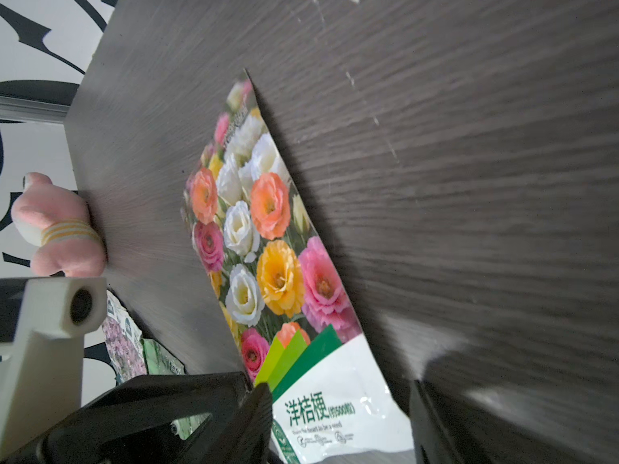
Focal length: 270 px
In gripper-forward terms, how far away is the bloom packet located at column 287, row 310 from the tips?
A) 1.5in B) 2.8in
A
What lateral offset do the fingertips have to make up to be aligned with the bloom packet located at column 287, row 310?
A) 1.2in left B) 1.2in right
A
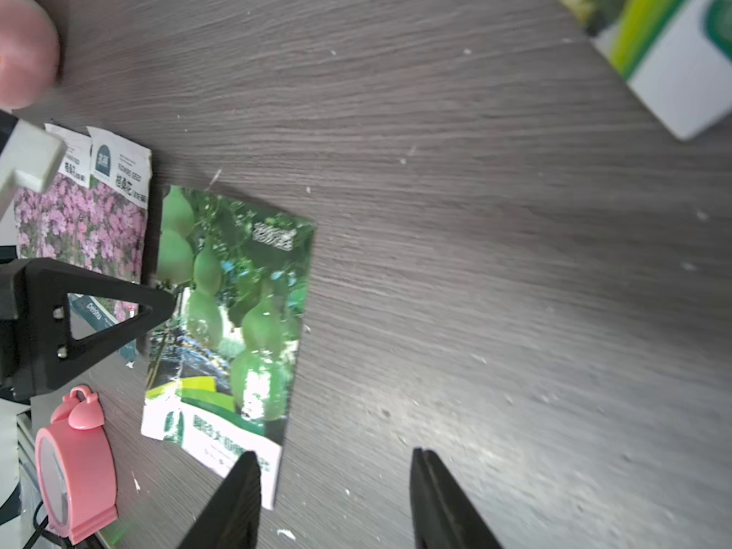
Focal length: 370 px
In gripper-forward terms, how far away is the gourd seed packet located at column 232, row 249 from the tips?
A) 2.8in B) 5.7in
B
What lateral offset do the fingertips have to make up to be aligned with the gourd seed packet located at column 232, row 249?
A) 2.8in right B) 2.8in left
B
